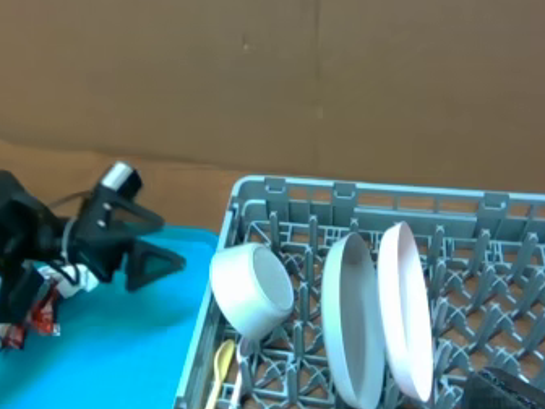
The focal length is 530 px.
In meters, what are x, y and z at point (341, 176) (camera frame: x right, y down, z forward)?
(0.109, -0.046, 0.873)

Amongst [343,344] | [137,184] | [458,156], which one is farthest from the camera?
[458,156]

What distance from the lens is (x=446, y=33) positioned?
0.653m

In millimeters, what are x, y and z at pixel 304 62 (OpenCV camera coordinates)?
(41, -195, 728)

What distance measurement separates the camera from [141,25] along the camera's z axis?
2.436 ft

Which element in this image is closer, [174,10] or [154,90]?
[174,10]

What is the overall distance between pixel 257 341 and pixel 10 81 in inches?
25.45

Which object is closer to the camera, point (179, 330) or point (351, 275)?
point (351, 275)

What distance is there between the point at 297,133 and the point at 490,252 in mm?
318

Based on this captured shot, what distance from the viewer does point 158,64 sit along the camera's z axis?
2.578ft

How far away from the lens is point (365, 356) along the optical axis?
58.3 centimetres

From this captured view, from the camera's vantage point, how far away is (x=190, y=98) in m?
0.821

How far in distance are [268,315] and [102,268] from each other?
0.638 feet

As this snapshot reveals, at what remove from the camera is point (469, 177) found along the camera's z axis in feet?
2.671

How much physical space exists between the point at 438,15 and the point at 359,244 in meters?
0.289

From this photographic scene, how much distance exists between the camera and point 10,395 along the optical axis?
0.642 metres

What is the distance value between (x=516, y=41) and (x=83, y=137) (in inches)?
28.02

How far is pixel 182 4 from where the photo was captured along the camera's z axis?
0.701 meters

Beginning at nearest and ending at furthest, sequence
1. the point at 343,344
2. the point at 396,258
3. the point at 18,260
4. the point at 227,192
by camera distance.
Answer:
the point at 343,344 → the point at 396,258 → the point at 18,260 → the point at 227,192

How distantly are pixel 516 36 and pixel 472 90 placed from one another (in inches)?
3.34

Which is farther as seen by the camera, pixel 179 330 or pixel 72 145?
pixel 72 145

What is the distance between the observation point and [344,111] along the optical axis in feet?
2.540

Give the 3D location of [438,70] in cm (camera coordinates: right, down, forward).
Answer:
(20.8, -17.0, 69.3)
